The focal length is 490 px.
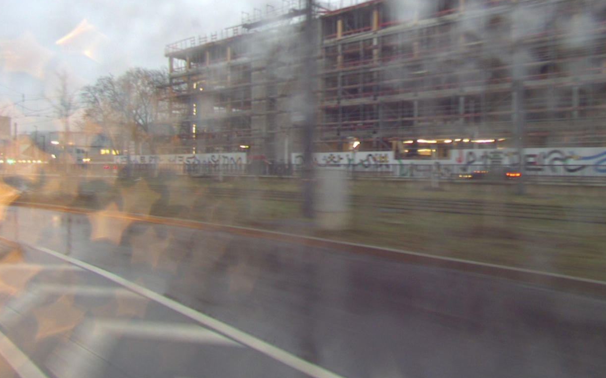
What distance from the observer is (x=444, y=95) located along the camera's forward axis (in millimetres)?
46504

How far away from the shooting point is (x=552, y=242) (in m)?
8.08

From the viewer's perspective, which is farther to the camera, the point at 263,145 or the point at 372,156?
the point at 263,145

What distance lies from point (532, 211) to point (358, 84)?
134 ft

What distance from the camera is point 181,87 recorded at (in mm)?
79114

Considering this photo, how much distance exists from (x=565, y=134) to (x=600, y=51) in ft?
33.8

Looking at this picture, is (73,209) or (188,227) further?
(73,209)

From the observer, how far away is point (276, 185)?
34.0 meters

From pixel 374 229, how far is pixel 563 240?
3381 millimetres

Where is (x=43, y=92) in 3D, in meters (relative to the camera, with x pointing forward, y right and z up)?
(22.76, -11.25, 4.15)

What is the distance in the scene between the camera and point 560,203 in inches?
725

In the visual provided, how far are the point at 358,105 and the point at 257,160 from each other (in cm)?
1950

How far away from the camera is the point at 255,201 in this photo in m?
20.6

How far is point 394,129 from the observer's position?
53061 millimetres

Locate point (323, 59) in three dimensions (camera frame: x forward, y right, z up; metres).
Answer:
(60.60, 2.66, 15.64)

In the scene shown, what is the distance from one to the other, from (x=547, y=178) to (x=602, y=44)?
1493 cm

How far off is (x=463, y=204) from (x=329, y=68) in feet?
152

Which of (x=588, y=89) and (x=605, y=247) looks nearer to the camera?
(x=605, y=247)

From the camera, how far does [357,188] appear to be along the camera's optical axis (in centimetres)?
3019

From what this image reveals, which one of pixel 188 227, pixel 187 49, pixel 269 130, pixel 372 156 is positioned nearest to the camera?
pixel 188 227

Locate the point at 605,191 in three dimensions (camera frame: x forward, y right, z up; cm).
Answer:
(2242, 1461, -16)

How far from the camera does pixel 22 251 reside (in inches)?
343

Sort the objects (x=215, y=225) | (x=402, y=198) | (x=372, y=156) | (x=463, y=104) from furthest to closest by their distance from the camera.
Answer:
1. (x=372, y=156)
2. (x=463, y=104)
3. (x=402, y=198)
4. (x=215, y=225)
